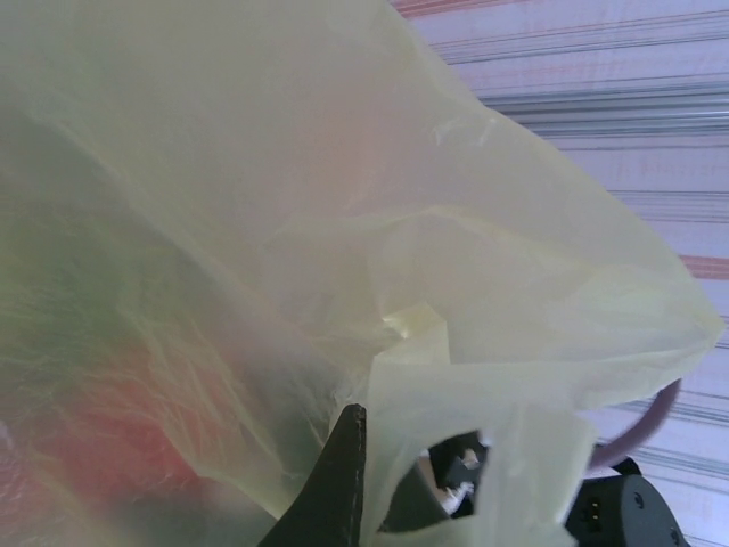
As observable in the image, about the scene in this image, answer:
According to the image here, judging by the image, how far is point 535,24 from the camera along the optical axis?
1.902ft

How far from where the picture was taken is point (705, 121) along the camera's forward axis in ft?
2.262

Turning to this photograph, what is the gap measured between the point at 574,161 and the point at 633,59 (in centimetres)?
17.9

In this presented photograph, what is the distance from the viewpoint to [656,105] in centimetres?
70.2

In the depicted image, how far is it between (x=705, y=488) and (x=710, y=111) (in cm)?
57.7

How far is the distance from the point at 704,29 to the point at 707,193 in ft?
0.833

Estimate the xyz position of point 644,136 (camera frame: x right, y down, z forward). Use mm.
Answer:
(470, -222, 726)

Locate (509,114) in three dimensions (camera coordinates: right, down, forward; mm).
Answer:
(270, -281, 796)

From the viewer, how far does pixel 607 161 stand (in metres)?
0.744

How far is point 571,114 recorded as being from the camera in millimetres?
757

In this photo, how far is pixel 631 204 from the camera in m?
0.726

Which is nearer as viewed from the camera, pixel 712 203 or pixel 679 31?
pixel 679 31

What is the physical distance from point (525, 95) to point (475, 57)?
0.140 metres

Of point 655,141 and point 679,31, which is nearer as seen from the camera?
point 679,31

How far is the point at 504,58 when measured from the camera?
2.173 feet

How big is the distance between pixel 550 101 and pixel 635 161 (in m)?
0.170

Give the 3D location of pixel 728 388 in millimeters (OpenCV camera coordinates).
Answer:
(556, 177, 663)

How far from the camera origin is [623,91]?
705mm

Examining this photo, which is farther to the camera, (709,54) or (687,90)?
(687,90)

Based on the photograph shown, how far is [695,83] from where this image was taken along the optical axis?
65.9 cm

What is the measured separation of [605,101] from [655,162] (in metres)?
0.128
